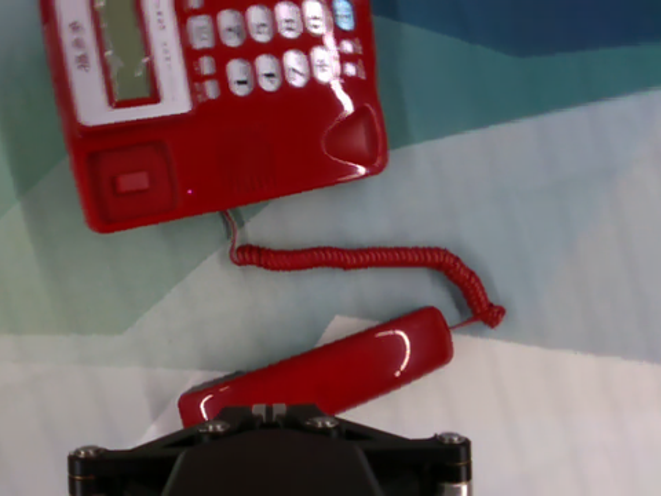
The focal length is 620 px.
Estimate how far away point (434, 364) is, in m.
0.44
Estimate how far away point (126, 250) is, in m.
0.44
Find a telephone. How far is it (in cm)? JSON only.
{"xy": [218, 94], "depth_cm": 39.0}
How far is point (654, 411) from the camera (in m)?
0.47
